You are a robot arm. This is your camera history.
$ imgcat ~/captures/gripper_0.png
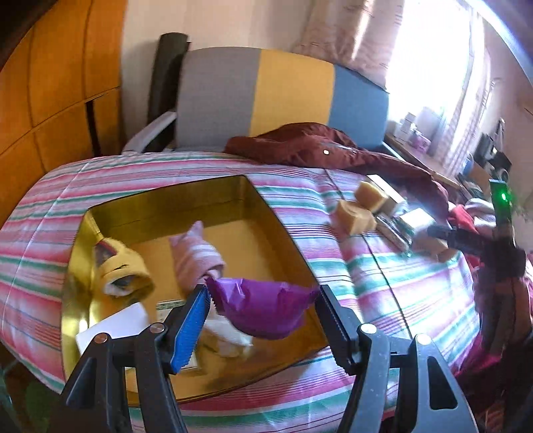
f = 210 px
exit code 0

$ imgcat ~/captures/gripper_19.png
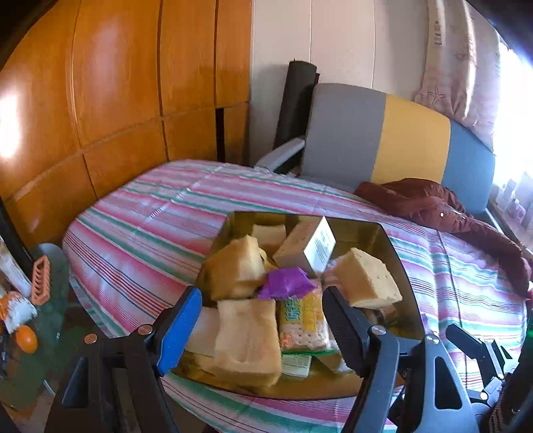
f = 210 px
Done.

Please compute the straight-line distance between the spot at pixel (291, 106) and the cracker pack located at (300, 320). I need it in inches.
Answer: 44.1 inches
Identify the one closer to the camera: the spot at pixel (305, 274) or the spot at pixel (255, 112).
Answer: The spot at pixel (305, 274)
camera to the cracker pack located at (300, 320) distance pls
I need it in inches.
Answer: 7.5 inches
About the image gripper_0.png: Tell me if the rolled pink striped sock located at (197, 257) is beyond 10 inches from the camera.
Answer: No
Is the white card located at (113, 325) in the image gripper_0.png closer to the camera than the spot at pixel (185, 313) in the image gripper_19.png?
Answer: No
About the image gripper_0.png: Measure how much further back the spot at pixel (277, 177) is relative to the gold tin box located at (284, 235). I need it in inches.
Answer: 7.2 inches
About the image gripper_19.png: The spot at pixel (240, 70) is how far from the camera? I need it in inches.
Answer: 40.2 inches
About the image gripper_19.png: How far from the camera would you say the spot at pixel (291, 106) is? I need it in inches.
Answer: 38.5 inches
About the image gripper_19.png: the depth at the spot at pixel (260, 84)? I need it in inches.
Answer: 45.2 inches
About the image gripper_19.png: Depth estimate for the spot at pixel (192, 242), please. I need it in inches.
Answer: 14.1 inches
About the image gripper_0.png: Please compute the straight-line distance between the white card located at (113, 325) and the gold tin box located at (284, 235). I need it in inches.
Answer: 8.8 inches
